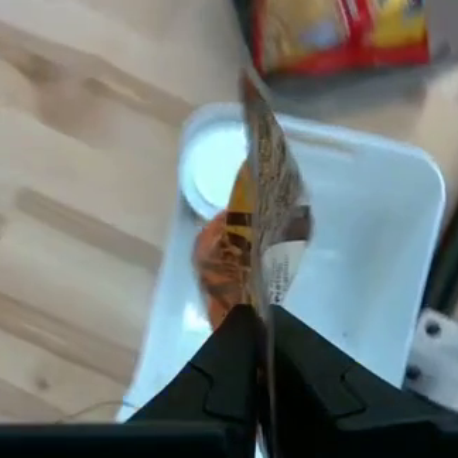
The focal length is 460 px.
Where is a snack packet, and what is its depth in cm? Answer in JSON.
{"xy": [320, 37], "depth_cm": 28.2}
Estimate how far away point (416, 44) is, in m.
0.30
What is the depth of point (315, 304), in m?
0.31
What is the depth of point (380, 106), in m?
0.31
